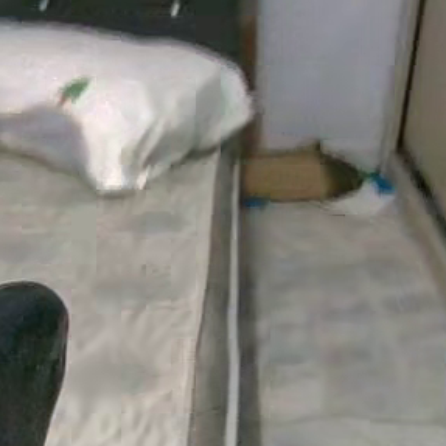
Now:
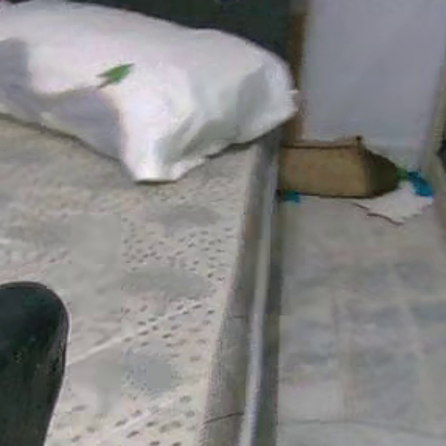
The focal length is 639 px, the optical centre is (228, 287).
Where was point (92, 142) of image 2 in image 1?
[53, 159]
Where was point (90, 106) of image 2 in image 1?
[50, 123]
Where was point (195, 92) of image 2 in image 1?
[154, 102]
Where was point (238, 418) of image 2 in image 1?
[222, 412]
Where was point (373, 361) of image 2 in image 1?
[350, 356]
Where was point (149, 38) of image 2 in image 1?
[104, 53]
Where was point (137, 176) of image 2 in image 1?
[101, 189]
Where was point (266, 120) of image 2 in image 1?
[225, 126]
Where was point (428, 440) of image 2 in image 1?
[410, 428]
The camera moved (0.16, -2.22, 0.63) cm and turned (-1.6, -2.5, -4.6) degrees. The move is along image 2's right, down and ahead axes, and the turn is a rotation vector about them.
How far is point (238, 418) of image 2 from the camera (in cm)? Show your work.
Match in image 1: (222, 412)
Lens distortion: small
Without the rotation = (222, 412) rotated by (1.6, 2.5, 4.6) degrees = (241, 394)
Disparity in y = 394 − 418 = -24 px
Pixels from centre = 394 − 287 = 107 px
Depth = (focal length × move down − pixels from centre × move ahead) / disparity = (639 × (-2.22) − 107 × 0.63) / (-24) = (-1418.58 − 67.41) / (-24) = -1485.99 / (-24) = 61.9 cm
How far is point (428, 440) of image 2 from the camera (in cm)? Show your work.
Match in image 1: (410, 428)
Lens distortion: small
Without the rotation = (410, 428) rotated by (1.6, 2.5, 4.6) degrees = (428, 426)
Disparity in y = 426 − 440 = -14 px
Pixels from centre = 426 − 287 = 139 px
Depth = (focal length × move down − pixels from centre × move ahead) / disparity = (639 × (-2.22) − 139 × 0.63) / (-14) = (-1418.58 − 87.57) / (-14) = -1506.15 / (-14) = 107.6 cm
